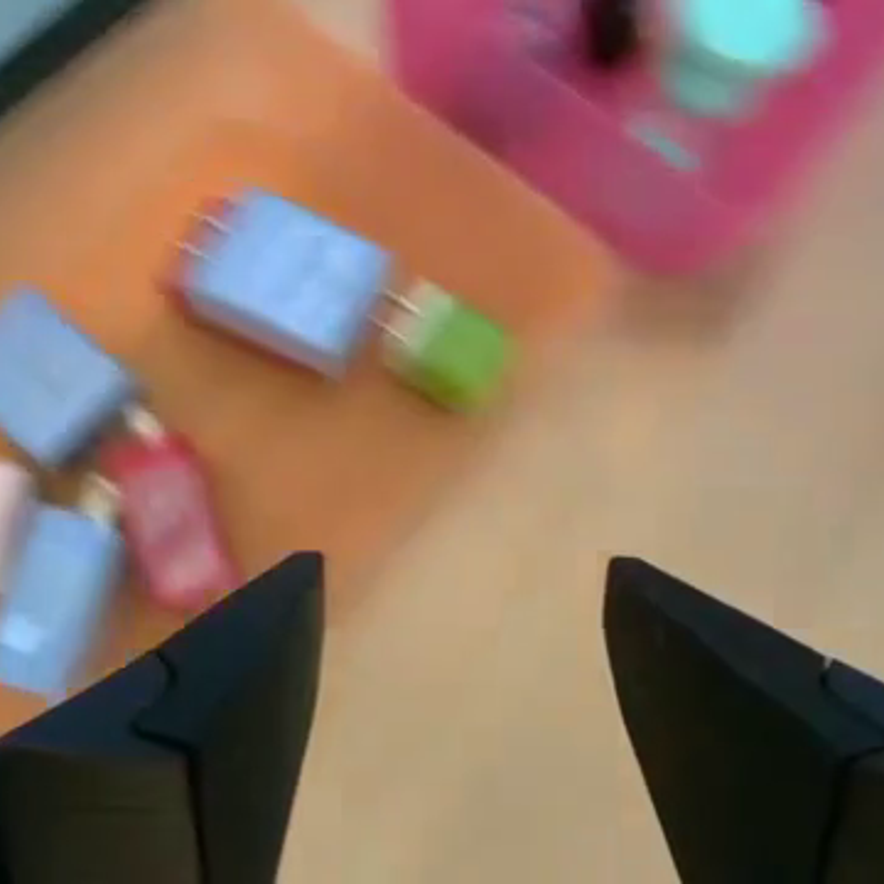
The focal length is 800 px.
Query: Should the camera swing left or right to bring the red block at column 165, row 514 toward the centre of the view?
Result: left
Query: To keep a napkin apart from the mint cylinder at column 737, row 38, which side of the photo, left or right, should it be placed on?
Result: left
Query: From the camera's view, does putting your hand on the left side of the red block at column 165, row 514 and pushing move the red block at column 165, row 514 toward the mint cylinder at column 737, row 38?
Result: yes
